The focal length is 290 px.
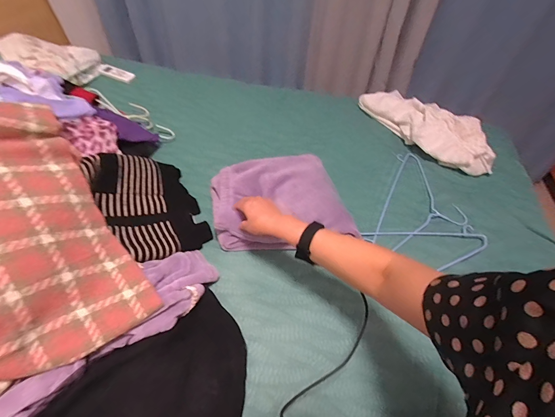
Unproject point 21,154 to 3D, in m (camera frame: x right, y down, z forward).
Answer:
(-0.433, -0.092, 0.489)

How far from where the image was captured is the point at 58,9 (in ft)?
4.87

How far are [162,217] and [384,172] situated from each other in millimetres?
630

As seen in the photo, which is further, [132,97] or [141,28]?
[141,28]

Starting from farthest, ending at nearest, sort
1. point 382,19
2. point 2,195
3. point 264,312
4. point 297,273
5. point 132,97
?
point 382,19, point 132,97, point 297,273, point 264,312, point 2,195

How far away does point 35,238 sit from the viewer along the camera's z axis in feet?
1.45

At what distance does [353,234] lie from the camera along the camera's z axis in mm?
659

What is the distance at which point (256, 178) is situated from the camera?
0.73 meters

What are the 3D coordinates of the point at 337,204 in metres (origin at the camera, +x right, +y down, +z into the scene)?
(0.143, -0.010, 0.692)

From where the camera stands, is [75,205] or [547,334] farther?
[75,205]

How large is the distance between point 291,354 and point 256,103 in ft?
2.94

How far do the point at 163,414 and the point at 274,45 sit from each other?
160.3cm

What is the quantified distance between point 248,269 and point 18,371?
15.60 inches

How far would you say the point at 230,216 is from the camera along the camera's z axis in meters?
0.65

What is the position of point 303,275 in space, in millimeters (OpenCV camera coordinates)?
(59, 150, 647)

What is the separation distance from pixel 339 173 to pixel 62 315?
0.70 metres

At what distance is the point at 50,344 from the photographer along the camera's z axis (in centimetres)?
43.1

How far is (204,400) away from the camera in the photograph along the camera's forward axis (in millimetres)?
464

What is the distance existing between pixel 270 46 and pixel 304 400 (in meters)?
1.58

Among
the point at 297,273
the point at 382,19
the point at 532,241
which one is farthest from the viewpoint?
the point at 382,19

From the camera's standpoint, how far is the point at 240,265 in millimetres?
654

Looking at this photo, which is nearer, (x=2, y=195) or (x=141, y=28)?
(x=2, y=195)

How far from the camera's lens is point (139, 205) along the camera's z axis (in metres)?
0.67
